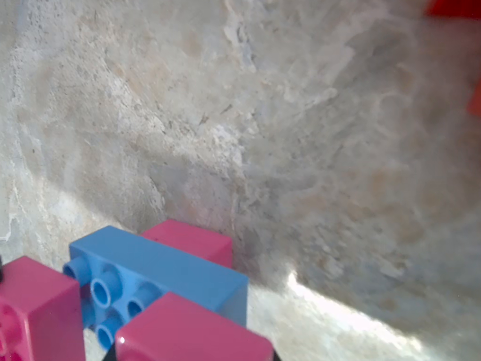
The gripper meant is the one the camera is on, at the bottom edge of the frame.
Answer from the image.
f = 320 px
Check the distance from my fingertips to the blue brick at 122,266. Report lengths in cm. roughly 3.5 cm
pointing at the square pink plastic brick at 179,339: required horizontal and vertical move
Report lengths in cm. 0.5 cm left; 2.5 cm up
